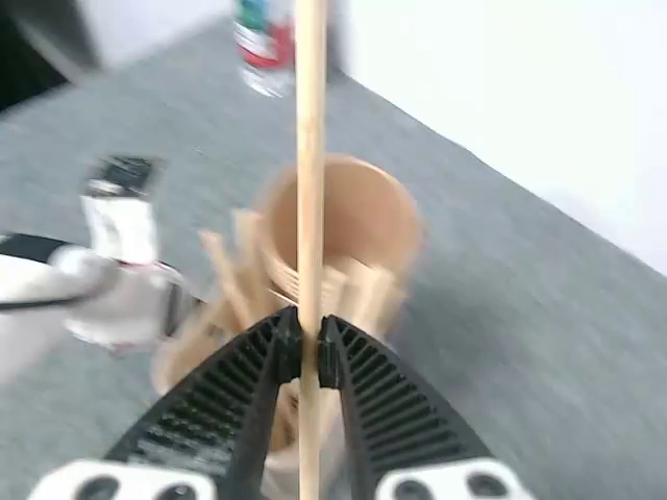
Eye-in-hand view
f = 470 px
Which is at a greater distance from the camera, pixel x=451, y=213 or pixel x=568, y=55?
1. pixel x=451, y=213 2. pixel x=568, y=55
1
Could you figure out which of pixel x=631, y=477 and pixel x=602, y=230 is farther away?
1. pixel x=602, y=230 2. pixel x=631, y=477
1
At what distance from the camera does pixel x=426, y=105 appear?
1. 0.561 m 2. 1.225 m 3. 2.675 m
1
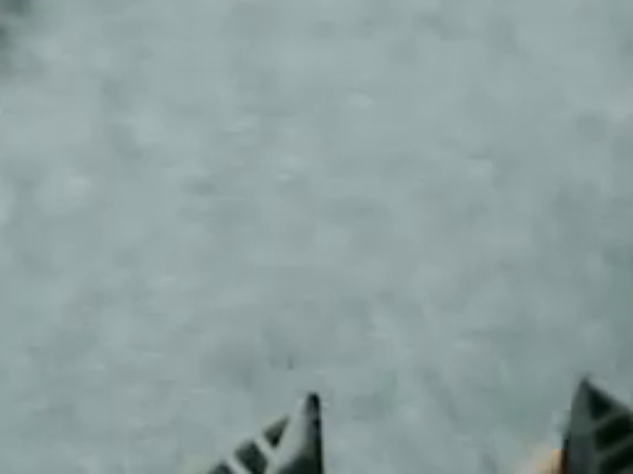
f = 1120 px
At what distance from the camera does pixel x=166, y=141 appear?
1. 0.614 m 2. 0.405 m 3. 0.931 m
2
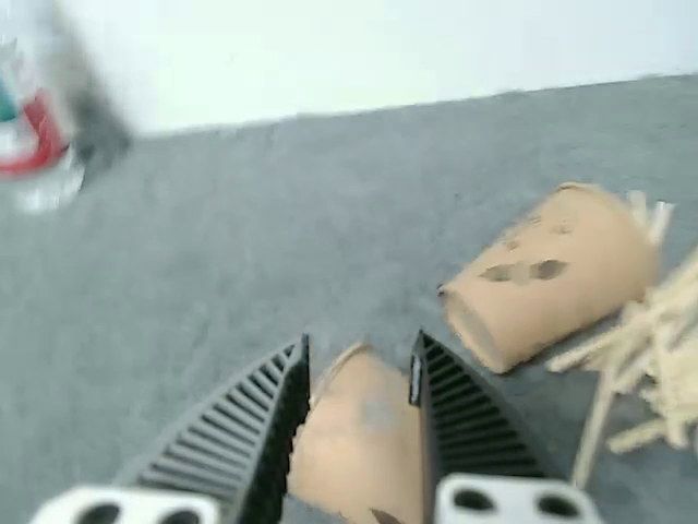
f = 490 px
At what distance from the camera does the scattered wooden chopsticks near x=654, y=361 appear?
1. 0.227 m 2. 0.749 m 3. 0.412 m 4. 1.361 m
1
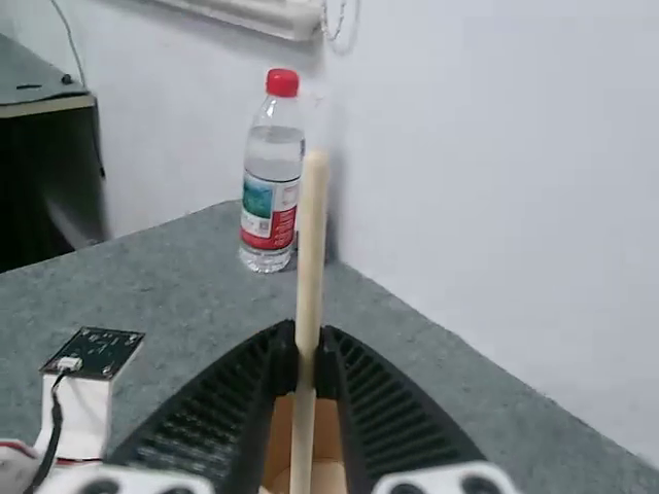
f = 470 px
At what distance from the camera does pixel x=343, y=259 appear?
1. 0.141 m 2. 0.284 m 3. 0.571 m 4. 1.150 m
3
